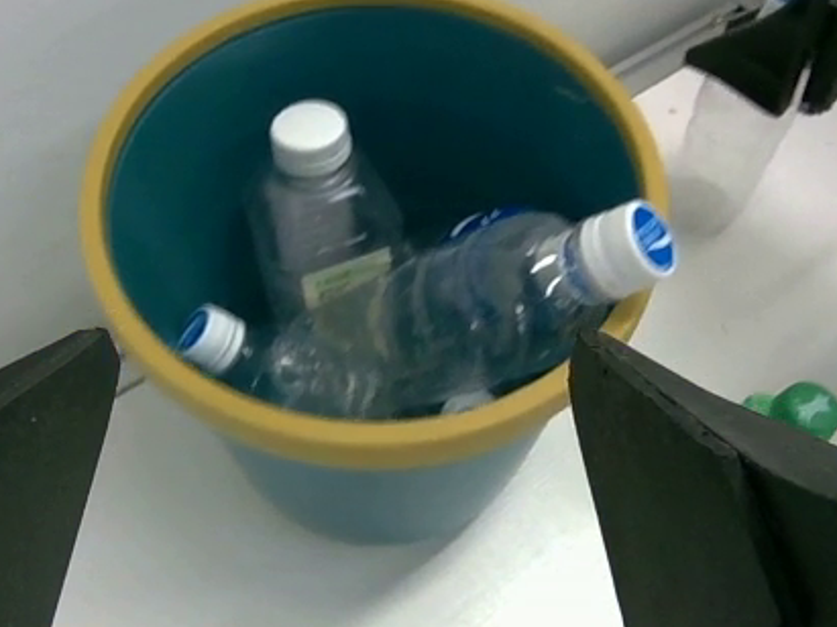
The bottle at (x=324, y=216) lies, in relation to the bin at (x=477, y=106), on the left side of it in the image.
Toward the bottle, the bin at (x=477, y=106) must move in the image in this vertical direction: down.
